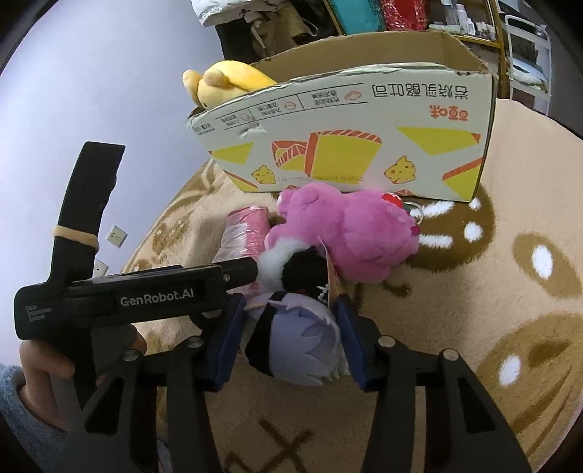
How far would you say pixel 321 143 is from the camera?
152mm

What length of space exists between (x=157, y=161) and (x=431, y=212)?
1141 millimetres

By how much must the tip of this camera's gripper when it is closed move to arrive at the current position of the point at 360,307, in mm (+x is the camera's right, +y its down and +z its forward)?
(48, 10, 20)

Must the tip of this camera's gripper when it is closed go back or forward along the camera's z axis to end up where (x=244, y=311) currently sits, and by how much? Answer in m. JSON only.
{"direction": "back", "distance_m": 0.022}

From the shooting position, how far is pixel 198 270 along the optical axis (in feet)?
0.300

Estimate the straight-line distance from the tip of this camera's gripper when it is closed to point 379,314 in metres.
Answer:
0.062

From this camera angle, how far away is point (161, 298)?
0.083 metres

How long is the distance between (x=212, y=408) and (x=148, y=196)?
109.5 cm

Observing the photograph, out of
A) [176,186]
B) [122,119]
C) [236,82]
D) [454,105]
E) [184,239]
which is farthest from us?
[176,186]

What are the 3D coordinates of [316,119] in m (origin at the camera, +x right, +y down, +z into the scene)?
(0.017, -0.081, 0.133)

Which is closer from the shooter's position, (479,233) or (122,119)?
(479,233)

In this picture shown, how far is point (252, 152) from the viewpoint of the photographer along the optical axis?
0.611 feet

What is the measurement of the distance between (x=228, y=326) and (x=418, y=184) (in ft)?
0.525

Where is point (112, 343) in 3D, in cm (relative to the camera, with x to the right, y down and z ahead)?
(-9.1, 5.2, 7.9)

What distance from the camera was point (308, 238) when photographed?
155 mm

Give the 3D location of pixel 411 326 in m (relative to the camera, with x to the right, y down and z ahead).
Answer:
(0.079, 0.056, 0.125)

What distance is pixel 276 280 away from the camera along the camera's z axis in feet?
0.483

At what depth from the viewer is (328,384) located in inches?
5.04

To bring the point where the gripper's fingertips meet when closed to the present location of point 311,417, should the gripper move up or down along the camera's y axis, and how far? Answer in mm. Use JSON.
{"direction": "down", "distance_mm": 84}

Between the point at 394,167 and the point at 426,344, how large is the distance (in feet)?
0.407

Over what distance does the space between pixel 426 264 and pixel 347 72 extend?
0.443ft

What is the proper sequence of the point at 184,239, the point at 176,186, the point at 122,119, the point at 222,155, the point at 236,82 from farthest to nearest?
the point at 176,186 → the point at 122,119 → the point at 184,239 → the point at 222,155 → the point at 236,82

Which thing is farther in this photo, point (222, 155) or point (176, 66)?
point (176, 66)

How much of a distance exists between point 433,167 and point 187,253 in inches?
10.62

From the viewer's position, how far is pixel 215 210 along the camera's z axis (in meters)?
0.275

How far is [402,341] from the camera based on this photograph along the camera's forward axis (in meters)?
0.122

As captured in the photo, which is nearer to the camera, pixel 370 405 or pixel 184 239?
pixel 370 405
